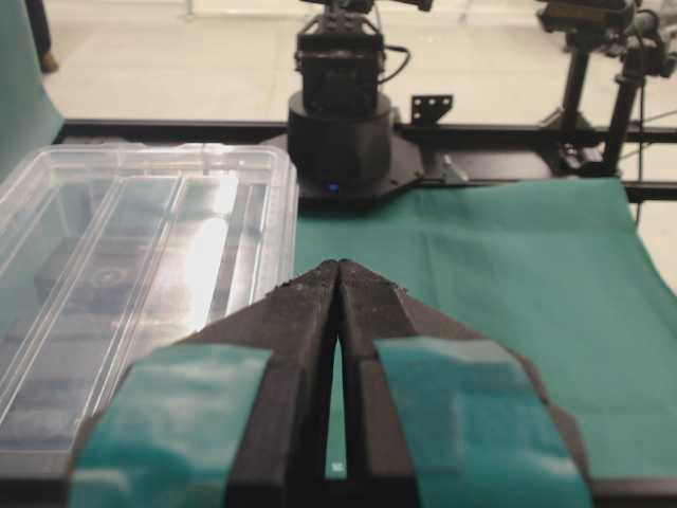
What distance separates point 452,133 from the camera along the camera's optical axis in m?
0.923

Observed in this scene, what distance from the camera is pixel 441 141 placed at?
3.039ft

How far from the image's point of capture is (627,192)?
815 millimetres

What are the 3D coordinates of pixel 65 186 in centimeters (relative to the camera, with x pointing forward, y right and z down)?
(50.2, -19.6, -4.7)

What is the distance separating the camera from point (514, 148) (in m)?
0.920

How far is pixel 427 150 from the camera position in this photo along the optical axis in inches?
35.56

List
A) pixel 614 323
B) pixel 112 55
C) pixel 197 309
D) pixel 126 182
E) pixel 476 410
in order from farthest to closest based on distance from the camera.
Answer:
pixel 112 55, pixel 614 323, pixel 126 182, pixel 197 309, pixel 476 410

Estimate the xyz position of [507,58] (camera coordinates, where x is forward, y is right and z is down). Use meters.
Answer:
(3.125, 0.838, -0.886)

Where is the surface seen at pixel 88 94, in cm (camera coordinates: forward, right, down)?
(267.6, -95.0, -61.6)

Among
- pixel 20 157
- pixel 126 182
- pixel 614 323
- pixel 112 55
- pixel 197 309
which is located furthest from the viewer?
pixel 112 55

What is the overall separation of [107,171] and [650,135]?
2.449ft

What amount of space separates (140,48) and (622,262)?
293.9 cm

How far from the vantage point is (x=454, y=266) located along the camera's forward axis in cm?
68.5

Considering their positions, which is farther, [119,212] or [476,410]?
[119,212]

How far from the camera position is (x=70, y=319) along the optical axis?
41.9cm

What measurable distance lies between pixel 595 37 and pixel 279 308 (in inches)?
28.92

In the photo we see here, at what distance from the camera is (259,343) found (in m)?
0.093

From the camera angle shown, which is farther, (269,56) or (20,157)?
(269,56)

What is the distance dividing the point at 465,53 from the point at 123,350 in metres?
3.063

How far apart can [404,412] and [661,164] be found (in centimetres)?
96.8

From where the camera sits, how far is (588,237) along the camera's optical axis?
0.734 meters

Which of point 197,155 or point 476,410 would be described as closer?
point 476,410

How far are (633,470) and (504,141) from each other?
21.67 inches
